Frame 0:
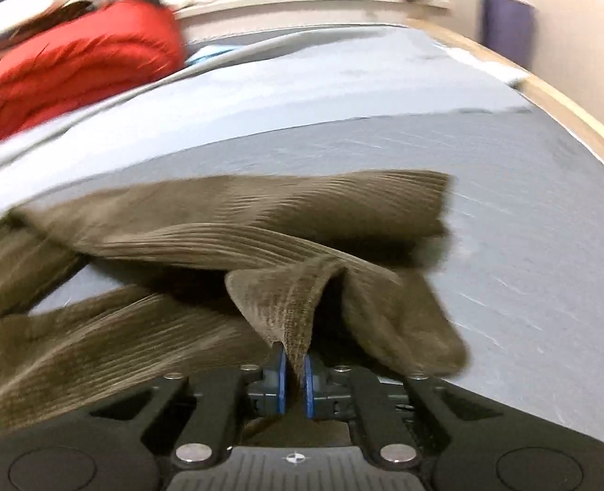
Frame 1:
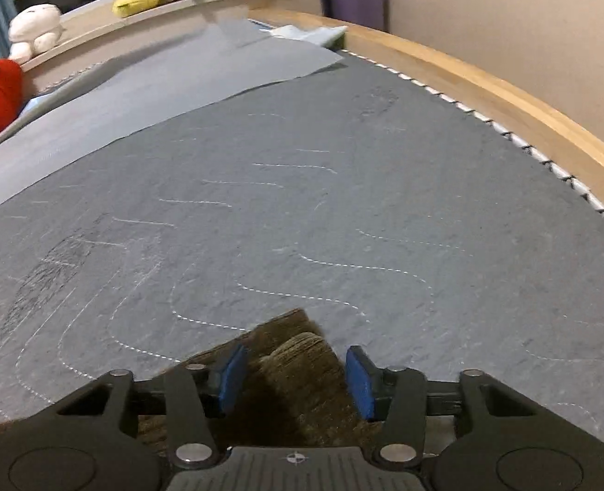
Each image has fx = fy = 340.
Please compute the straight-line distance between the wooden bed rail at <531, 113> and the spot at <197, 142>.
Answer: 0.443 m
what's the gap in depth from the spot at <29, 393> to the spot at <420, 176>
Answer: 0.139 m
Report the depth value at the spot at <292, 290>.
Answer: 0.259 m
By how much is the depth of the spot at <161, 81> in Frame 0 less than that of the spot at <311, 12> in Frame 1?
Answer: 0.385 m
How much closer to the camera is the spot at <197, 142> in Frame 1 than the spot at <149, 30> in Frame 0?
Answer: 0.217 m
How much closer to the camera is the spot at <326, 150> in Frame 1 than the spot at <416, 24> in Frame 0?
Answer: 0.697 m
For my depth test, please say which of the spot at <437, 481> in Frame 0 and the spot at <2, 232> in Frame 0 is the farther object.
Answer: The spot at <2, 232> in Frame 0
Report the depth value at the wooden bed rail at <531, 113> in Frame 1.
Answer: 0.360 m
